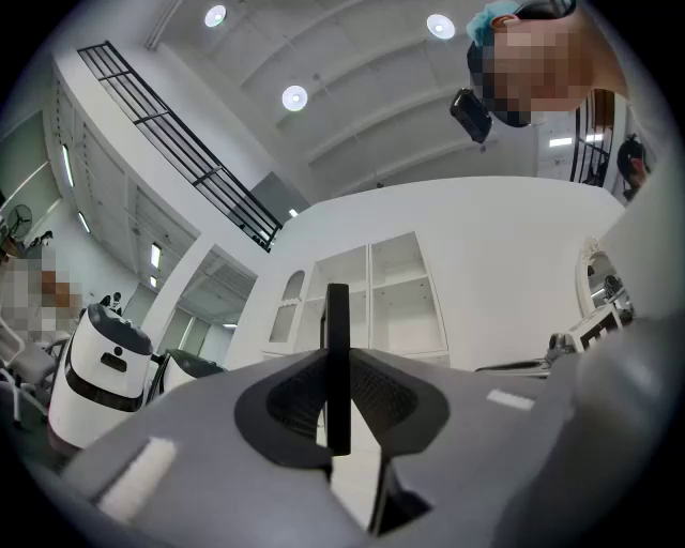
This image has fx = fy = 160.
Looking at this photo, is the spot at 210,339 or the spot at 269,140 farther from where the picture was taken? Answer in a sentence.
That's the spot at 210,339.

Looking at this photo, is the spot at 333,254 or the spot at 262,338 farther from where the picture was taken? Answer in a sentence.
That's the spot at 262,338.

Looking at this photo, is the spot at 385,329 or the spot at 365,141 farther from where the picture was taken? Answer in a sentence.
That's the spot at 365,141.

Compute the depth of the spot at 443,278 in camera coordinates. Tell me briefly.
Approximately 0.80 m.

